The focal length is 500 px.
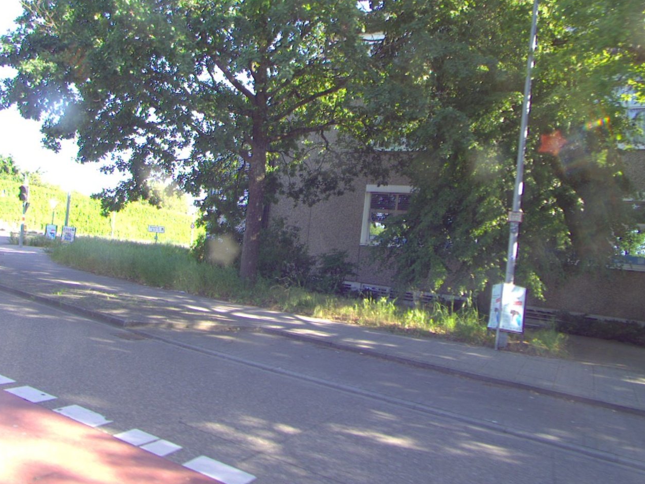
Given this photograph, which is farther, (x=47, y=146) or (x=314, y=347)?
(x=47, y=146)

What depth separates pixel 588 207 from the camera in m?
13.0

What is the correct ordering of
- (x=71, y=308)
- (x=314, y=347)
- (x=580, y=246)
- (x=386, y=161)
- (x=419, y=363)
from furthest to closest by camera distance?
(x=386, y=161) → (x=580, y=246) → (x=71, y=308) → (x=314, y=347) → (x=419, y=363)

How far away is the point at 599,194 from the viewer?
12.9 metres

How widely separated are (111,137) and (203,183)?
4159 millimetres

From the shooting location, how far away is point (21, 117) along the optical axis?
1150cm

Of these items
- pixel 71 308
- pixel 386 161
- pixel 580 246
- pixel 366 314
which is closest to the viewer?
pixel 71 308

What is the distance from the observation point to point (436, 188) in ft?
41.1

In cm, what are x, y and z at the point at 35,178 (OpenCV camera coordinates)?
(-3956, -835, 6673)

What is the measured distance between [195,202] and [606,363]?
13.7m

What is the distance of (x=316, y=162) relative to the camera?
19.0m

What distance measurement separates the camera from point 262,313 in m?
11.0

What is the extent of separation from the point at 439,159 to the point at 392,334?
435cm

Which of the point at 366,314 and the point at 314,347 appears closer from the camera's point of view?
the point at 314,347

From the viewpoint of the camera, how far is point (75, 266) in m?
16.3

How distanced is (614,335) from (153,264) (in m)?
13.9

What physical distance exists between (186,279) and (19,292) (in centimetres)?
441

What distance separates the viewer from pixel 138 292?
12177mm

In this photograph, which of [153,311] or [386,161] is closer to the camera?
[153,311]

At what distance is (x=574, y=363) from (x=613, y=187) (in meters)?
5.29

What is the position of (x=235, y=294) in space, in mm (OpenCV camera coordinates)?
(-2289, 1312, 12958)

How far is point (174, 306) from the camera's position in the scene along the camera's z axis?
10509 millimetres

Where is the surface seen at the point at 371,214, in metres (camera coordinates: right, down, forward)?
(1.97, -1.11, 21.15)
